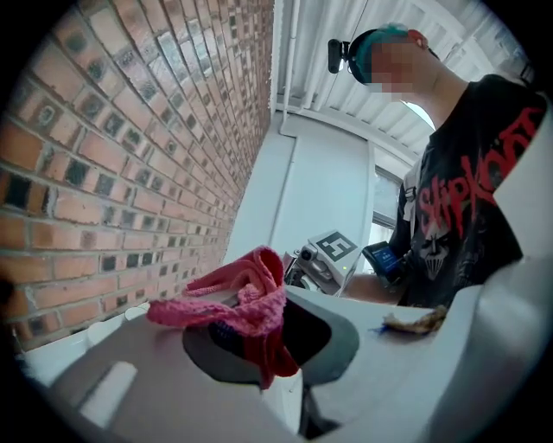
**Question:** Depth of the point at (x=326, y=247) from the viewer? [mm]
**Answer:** Maybe 207 mm.

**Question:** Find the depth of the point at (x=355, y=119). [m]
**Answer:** 1.385 m.

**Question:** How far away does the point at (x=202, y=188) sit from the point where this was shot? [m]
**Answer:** I'd say 0.567 m.

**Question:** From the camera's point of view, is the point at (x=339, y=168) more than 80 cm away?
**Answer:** yes

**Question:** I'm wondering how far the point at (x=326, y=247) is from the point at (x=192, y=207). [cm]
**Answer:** About 57.8 cm apart.

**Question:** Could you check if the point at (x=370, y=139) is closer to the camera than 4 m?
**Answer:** yes

